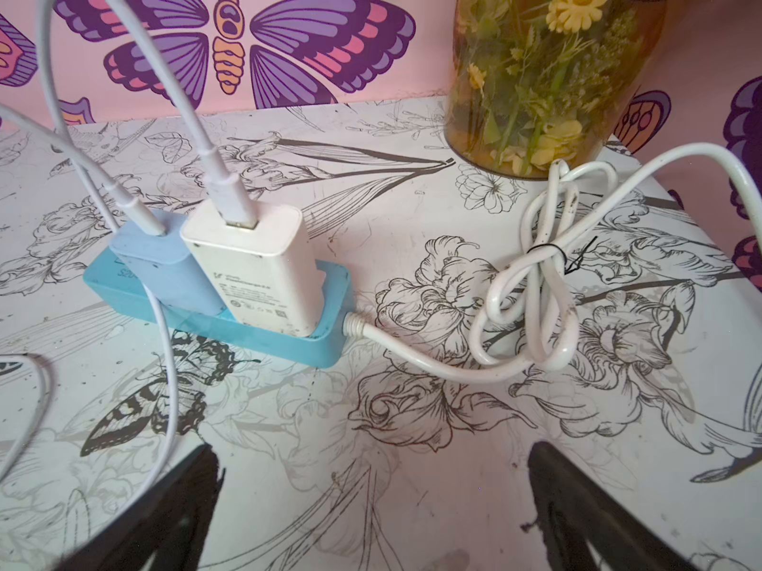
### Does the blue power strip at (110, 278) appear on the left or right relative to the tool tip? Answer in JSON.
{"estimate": "left"}

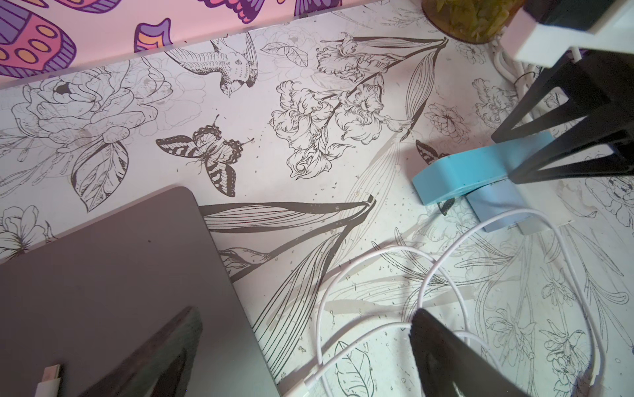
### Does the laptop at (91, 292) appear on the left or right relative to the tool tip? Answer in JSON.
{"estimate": "left"}

